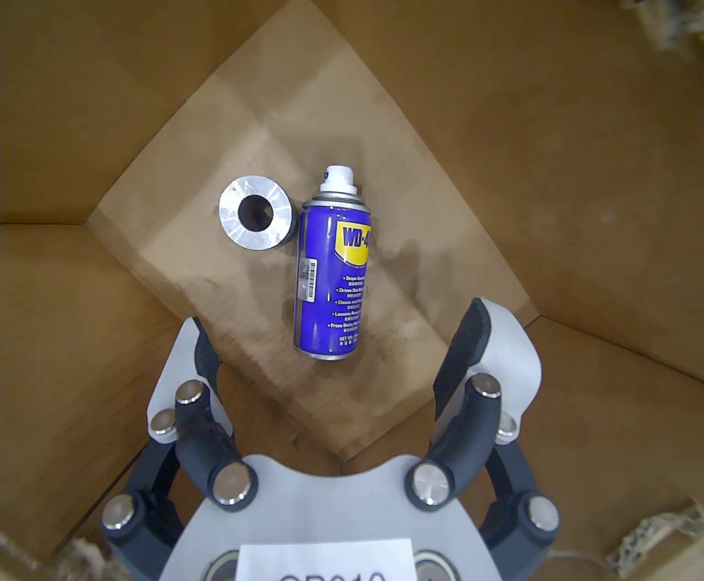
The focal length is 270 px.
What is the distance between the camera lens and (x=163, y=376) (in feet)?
0.287

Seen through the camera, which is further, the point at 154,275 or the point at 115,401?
the point at 154,275

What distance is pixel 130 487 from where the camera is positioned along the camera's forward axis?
0.220 feet

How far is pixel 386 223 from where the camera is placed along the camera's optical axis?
19.4cm

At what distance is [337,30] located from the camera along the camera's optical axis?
163 mm

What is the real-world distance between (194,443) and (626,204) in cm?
16.0

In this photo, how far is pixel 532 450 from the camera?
0.137 m

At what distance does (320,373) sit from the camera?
216 mm

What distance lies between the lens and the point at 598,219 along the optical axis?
0.355ft

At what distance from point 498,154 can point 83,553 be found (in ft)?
0.766

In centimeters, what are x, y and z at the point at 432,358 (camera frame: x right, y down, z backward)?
(6.9, 5.8, -21.9)

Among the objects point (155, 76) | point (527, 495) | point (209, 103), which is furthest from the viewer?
point (209, 103)

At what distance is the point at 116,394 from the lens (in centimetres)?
12.4

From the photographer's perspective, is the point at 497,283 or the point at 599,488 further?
the point at 497,283

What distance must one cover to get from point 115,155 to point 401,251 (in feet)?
0.652

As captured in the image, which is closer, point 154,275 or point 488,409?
point 488,409

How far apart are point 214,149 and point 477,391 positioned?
204 millimetres

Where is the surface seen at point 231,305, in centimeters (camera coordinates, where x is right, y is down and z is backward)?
(-8.8, 1.3, -20.0)

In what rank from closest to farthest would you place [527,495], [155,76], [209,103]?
1. [527,495]
2. [155,76]
3. [209,103]

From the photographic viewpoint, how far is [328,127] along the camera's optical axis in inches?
6.98

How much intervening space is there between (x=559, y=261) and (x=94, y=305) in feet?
0.883

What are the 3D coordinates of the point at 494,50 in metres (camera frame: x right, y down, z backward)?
(0.055, -0.089, -0.092)

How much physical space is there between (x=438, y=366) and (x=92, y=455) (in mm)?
214
